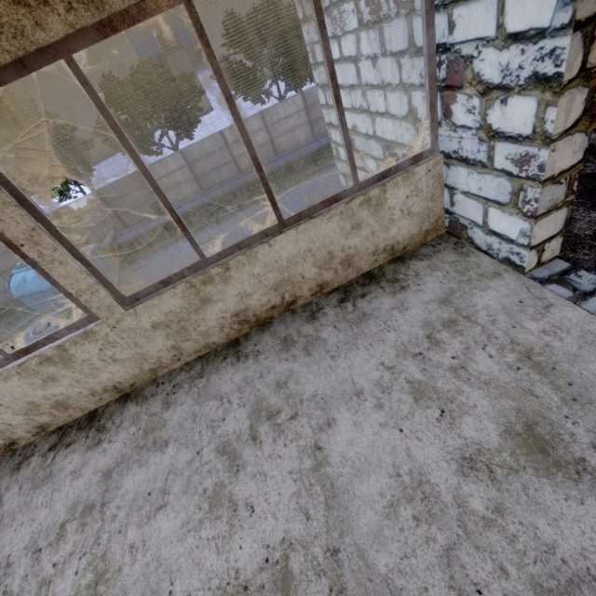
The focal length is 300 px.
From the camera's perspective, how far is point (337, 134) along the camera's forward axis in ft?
14.5

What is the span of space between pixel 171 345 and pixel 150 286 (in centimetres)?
66

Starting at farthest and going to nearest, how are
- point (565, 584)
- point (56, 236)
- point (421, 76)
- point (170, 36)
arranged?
point (170, 36), point (421, 76), point (56, 236), point (565, 584)

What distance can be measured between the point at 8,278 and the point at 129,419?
705 inches

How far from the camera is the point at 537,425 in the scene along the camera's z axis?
1645 millimetres

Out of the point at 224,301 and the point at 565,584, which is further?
the point at 224,301

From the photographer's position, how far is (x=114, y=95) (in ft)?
64.8

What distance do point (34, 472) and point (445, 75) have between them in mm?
4657

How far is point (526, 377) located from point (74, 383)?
11.7ft

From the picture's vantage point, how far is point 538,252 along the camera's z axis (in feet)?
7.39

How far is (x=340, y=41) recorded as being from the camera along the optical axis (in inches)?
127

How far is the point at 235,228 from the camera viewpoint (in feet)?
54.7

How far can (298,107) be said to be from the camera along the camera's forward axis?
19.8 meters

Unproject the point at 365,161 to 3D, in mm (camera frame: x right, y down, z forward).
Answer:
(906, -1830, 3998)

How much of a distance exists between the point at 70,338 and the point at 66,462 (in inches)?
43.5

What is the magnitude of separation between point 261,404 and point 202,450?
53 centimetres

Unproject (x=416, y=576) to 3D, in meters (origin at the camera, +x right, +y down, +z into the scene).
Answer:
(0.55, 1.30, 1.39)

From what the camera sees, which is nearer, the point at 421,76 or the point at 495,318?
the point at 495,318

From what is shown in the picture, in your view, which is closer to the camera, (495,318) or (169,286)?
(495,318)

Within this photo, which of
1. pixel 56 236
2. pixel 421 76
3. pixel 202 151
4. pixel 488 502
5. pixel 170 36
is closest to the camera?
pixel 488 502

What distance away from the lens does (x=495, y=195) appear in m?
2.25

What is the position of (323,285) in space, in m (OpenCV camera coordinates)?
(0.26, -0.13, 2.97)

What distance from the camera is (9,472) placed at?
2.73 m
